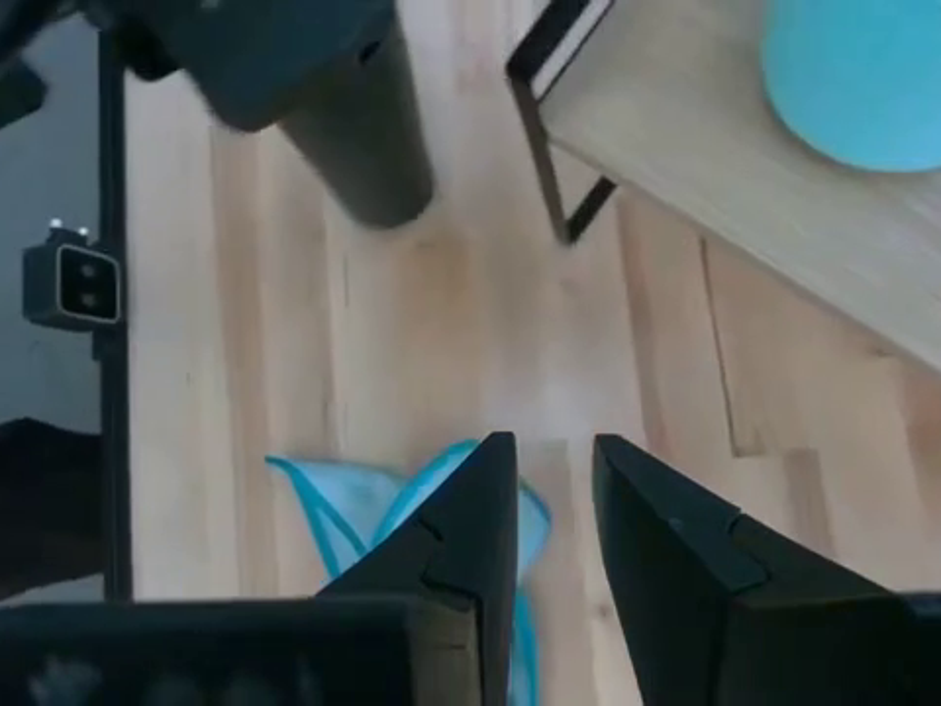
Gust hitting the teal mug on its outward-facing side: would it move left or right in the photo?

left

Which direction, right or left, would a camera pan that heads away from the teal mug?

left

